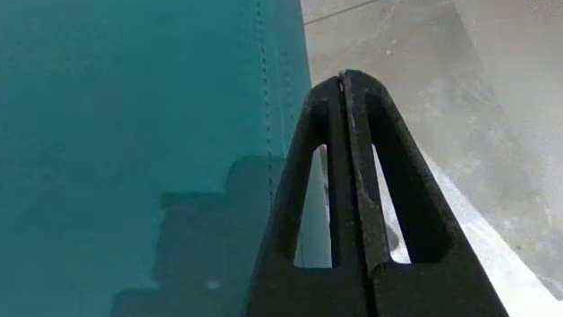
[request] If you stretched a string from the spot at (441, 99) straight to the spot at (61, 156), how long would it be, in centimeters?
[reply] 70.9
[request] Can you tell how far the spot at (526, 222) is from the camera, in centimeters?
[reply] 71.9
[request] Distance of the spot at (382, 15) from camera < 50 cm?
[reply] No.
